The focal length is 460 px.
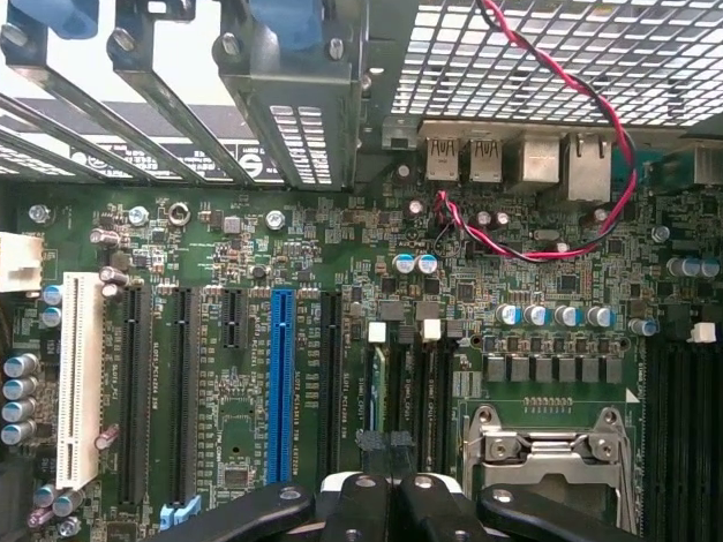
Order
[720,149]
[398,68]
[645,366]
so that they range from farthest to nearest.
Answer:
[645,366]
[720,149]
[398,68]

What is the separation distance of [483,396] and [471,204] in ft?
0.278

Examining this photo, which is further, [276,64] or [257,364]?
[257,364]

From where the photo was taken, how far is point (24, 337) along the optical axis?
0.632 feet

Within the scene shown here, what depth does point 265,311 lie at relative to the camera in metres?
0.197

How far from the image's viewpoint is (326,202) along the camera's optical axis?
0.655 ft

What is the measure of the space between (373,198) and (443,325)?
6.3 centimetres

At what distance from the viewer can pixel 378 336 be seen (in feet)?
0.588

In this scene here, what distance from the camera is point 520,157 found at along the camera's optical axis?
0.176 m

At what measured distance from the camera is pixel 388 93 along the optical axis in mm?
145

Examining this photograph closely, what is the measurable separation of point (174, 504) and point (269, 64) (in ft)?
0.578

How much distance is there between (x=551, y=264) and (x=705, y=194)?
8.0 cm

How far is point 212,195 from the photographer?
198 millimetres

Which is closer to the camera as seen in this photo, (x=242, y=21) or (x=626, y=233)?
(x=242, y=21)

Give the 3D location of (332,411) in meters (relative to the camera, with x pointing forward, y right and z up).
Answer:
(0.193, -0.012, -0.060)

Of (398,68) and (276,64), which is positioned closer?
(276,64)

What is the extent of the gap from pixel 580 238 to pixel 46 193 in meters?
0.236

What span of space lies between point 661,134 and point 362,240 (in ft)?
0.407

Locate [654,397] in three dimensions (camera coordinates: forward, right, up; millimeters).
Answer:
(199, 131, -56)

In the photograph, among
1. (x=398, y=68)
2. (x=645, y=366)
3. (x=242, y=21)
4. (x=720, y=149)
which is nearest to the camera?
(x=242, y=21)

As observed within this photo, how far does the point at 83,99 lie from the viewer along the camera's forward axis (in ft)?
0.351

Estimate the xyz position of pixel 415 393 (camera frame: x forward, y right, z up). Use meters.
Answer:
(0.196, 0.024, -0.053)

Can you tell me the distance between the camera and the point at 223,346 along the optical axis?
195 mm
